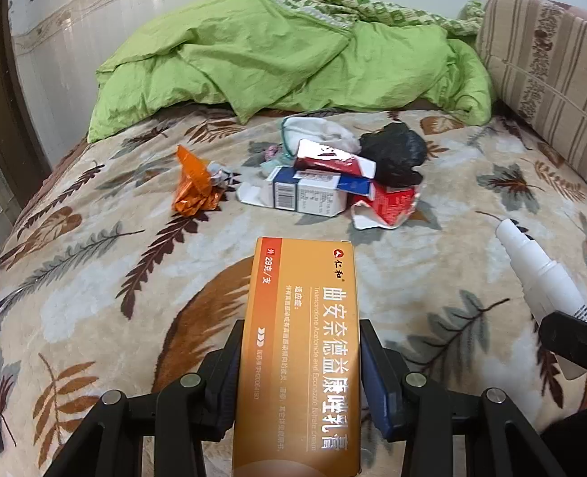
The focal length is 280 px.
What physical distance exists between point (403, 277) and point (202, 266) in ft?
0.594

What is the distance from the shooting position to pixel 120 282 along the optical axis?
0.233 meters

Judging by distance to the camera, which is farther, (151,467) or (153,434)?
(151,467)

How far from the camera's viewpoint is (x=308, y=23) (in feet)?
1.672

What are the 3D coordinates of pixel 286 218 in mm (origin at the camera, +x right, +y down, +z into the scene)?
(-8, -22, 298)

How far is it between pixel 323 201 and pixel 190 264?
5.87 inches

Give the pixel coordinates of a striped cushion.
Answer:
(575, 91)

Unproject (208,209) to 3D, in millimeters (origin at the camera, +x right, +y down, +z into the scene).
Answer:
(-98, -35, 310)

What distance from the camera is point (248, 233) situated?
28.0cm

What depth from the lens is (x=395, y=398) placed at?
6.7cm

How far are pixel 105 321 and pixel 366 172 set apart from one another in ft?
0.999

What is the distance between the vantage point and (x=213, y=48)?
462 millimetres

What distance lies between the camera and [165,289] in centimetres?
22.5

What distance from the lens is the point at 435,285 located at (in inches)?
8.38

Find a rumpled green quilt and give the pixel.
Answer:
[287,64]

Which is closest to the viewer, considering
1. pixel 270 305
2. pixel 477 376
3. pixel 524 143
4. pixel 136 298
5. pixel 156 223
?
pixel 270 305

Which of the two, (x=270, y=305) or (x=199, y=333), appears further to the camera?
(x=199, y=333)

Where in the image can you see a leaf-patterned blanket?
[462,244]

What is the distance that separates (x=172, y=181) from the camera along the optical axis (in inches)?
14.39

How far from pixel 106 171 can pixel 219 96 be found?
0.270 m
